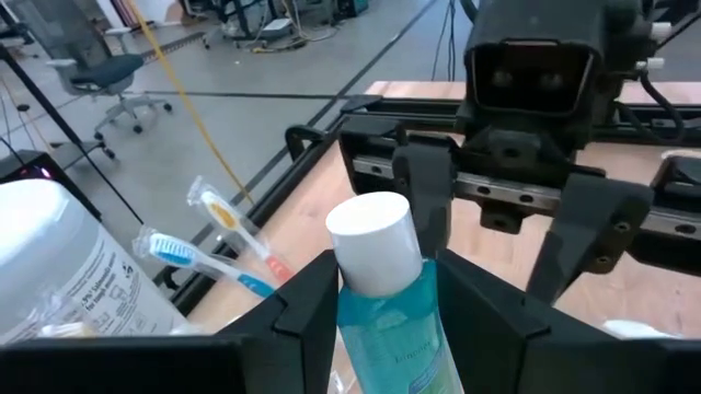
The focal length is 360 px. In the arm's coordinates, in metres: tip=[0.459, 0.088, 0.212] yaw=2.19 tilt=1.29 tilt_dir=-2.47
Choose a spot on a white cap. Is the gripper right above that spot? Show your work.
White cap: at (368, 222)
Spot straight below the gripper: (386, 262)
Error right in the picture ≈ -0.002 m
Error up in the picture ≈ -0.010 m, after correcting for the viewing angle (in raw pixels, the point is above the landing spot)
Picture right, in the arm's axes = (cos(yaw), sin(yaw)) = (cos(2.19), sin(2.19)) = (-0.580, 0.814)
Picture up, in the arm's axes = (-sin(yaw), cos(yaw)) = (-0.814, -0.580)
Move = error right × picture right + error up × picture up = -0.002 × (-0.580, 0.814) + (-0.010) × (-0.814, -0.580) = (0.009, 0.004) m
Goal = tip + move = (0.459, 0.088) + (0.009, 0.004) = (0.468, 0.092) m
Distance to move = √(0.009² + 0.004²) = 0.010 m
Lined up (within 0.02 m)? 0.010 < 0.02, so yes
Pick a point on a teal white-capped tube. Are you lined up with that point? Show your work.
Teal white-capped tube: at (390, 327)
Spot straight below the gripper: (386, 262)
Error right in the picture ≈ 0.000 m
Error up in the picture ≈ -0.023 m
Picture right, in the arm's axes = (cos(yaw), sin(yaw)) = (cos(2.19), sin(2.19)) = (-0.580, 0.814)
Picture up, in the arm's axes = (-sin(yaw), cos(yaw)) = (-0.814, -0.580)
Move = error right × picture right + error up × picture up = 0.000 × (-0.580, 0.814) + (-0.023) × (-0.814, -0.580) = (0.019, 0.013) m
Goal = tip + move = (0.459, 0.088) + (0.019, 0.013) = (0.478, 0.101) m
Distance to move = √(0.019² + 0.013²) = 0.023 m
Lined up (within 0.02 m)? 0.023 ≥ 0.02, so no
